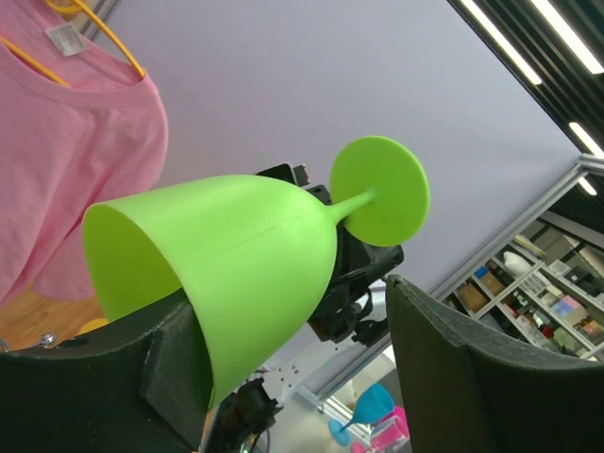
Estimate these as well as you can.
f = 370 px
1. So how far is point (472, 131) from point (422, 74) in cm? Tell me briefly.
About 17.4 cm, straight-line.
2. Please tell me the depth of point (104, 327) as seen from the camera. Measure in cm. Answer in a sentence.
The depth is 8.0 cm.
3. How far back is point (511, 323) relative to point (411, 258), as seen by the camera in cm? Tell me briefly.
Roughly 409.2 cm.
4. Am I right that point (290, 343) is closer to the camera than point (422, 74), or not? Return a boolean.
False
